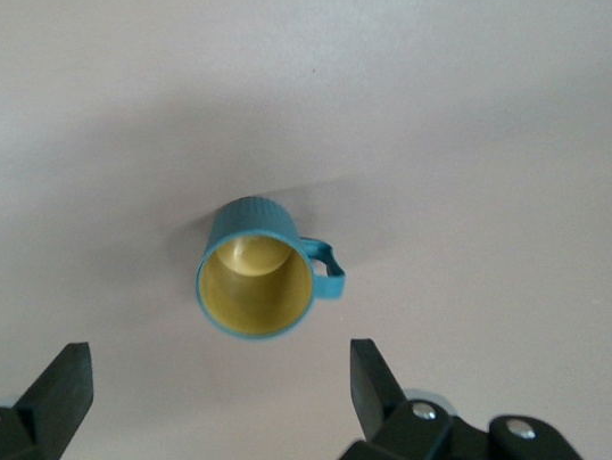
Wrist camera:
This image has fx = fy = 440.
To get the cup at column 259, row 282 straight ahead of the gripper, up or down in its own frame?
Down

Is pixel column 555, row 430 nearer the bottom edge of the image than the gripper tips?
Yes

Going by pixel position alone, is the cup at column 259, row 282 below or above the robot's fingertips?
Above

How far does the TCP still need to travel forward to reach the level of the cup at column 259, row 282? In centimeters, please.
Approximately 21.7 centimeters

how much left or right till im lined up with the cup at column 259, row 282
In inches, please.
0.8 inches to the right

